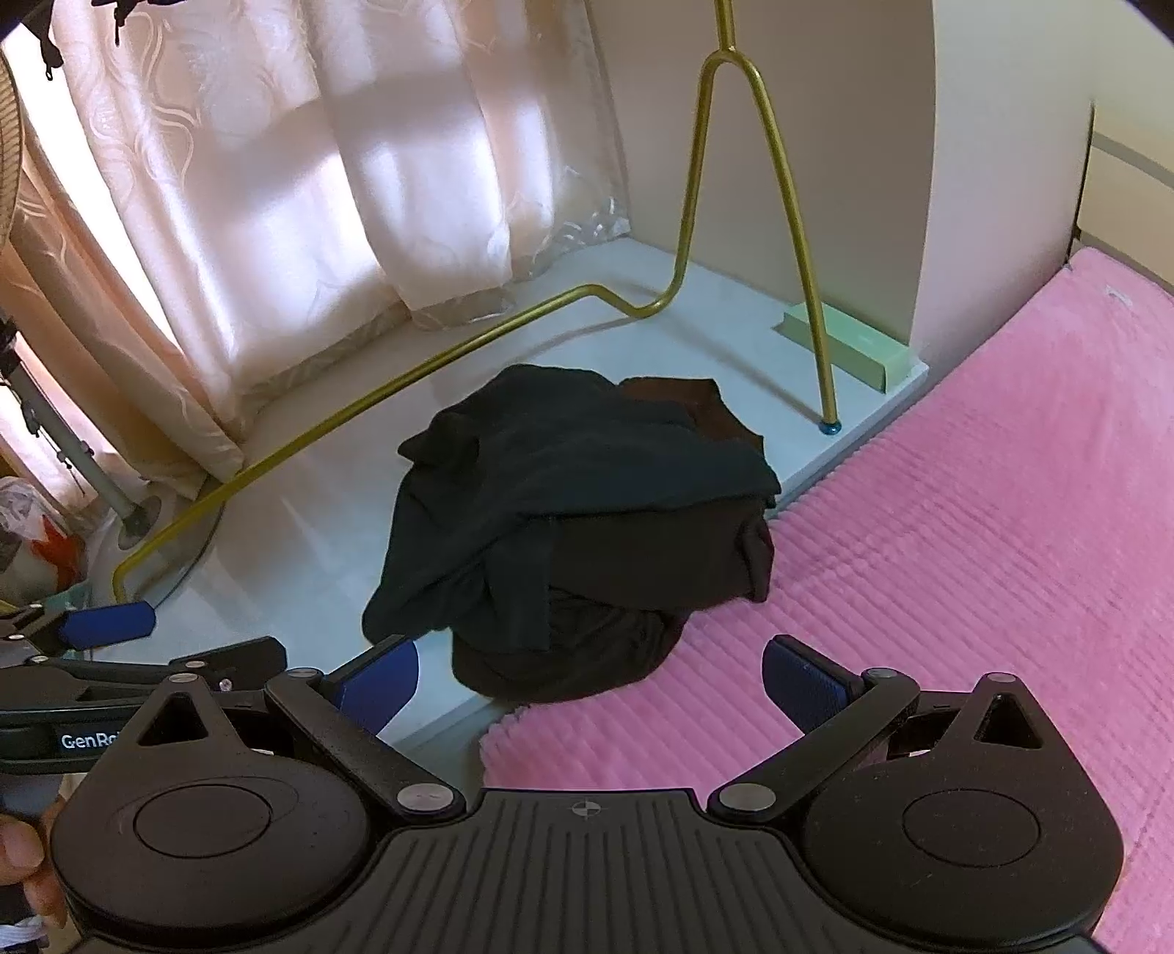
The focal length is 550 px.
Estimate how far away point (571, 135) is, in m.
0.920
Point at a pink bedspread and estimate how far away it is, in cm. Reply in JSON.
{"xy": [1004, 528], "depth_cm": 49.8}
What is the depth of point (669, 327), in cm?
87.8
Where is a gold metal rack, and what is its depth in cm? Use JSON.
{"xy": [727, 54], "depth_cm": 47.1}
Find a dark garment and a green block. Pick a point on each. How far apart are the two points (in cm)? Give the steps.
Dark garment: pixel (544, 445), depth ~ 62.4 cm
Green block: pixel (870, 356), depth ~ 68.2 cm
Difference in the image plane ~ 48.3 cm
Depth difference = 68.2 - 62.4 = 5.8 cm
Straight-line distance = sqrt(difference in the image plane**2 + depth difference**2) = sqrt(48.3**2 + 5.8**2) = 48.6 cm
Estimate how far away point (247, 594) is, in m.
0.703
